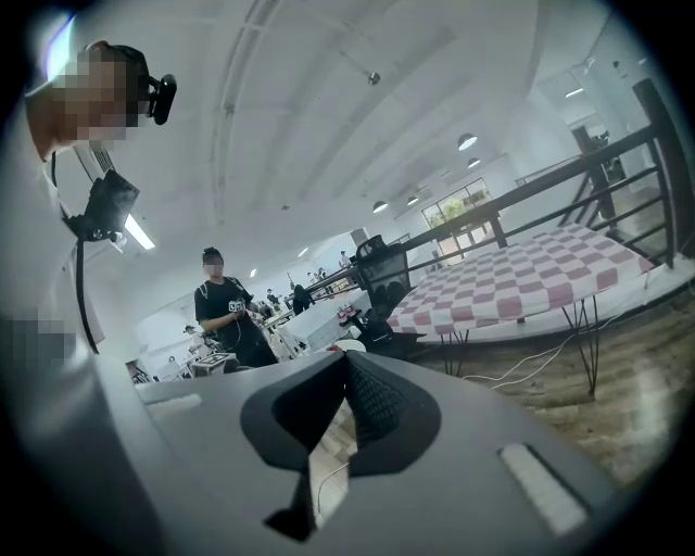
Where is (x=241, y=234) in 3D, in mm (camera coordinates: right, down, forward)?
(-2983, -1145, 4102)

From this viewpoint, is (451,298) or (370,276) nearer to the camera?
(451,298)

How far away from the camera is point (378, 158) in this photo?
4332 mm

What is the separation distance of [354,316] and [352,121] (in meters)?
3.983

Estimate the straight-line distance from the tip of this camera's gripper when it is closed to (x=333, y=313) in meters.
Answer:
1.462

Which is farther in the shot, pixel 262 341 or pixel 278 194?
pixel 278 194

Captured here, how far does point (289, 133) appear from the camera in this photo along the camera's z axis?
8.147ft

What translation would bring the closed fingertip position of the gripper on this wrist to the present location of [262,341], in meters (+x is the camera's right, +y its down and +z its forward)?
(-0.801, 0.582, 1.289)

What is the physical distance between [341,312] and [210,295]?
1159mm

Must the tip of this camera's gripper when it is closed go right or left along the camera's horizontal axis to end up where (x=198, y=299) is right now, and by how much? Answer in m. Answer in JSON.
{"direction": "left", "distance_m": 1.244}

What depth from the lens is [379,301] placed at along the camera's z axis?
60.98 inches

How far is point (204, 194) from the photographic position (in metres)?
2.490

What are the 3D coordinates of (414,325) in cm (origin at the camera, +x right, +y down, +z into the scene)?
(34.0, 25.8, 78.6)

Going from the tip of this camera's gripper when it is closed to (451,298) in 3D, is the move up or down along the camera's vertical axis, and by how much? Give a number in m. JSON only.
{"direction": "down", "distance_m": 0.062}

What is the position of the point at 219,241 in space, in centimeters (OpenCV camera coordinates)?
(-350.6, -90.8, 381.4)

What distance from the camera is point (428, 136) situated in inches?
146.68

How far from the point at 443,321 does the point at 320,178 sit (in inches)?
194.30

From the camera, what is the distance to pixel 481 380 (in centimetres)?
87.7

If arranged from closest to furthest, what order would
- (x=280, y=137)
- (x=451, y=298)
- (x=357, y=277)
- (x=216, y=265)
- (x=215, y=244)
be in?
(x=451, y=298) < (x=216, y=265) < (x=357, y=277) < (x=280, y=137) < (x=215, y=244)

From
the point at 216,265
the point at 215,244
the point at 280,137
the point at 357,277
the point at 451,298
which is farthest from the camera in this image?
the point at 215,244

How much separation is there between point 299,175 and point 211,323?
4055mm

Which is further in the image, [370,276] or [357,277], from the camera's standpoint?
[357,277]

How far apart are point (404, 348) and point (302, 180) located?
464.5cm

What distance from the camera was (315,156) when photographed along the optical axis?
3.483 metres

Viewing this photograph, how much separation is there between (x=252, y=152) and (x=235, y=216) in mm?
2056

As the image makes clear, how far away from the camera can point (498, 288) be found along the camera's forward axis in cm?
54.7

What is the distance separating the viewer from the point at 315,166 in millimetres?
3807
